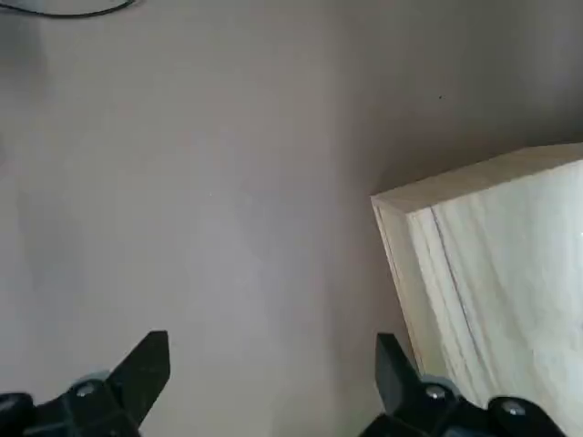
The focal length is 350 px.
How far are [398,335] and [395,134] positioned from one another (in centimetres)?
34.3

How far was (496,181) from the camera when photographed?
395 millimetres

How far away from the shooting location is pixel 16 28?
560 mm

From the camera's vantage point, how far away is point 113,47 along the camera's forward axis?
0.558 metres

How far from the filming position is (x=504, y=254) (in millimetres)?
385

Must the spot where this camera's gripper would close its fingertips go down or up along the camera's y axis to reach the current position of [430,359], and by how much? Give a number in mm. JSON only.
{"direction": "down", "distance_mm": 138}

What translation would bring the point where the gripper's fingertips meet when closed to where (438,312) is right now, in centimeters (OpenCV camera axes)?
(17.3, 5.0, 24.2)

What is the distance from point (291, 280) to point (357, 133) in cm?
26.8

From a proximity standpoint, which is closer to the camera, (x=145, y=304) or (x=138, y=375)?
(x=138, y=375)

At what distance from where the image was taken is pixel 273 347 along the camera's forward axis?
0.628m

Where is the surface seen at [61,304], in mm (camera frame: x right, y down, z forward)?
(-417, 146, 631)

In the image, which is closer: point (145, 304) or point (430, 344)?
point (430, 344)

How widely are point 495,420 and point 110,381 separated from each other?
109 mm

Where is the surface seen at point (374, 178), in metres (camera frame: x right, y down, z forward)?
(0.133, -0.073, 0.574)

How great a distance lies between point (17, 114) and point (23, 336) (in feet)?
1.300

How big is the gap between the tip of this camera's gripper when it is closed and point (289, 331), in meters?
0.487

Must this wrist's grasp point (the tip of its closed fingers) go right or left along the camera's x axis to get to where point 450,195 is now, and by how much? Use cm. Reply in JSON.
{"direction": "right", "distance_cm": 18.7}

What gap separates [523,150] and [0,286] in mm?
911

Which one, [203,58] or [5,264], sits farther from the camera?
[5,264]

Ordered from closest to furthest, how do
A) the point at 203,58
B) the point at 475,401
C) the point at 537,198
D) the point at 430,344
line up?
the point at 537,198
the point at 475,401
the point at 430,344
the point at 203,58

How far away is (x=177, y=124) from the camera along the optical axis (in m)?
0.573

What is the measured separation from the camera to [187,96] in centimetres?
56.6

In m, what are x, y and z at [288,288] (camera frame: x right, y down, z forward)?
(-0.008, 0.111, 0.610)

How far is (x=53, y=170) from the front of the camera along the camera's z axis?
59.4 centimetres

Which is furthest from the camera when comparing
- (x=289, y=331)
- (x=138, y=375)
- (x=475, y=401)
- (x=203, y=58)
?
(x=289, y=331)

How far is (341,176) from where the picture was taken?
1.888ft

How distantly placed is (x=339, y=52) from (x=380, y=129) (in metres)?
0.135
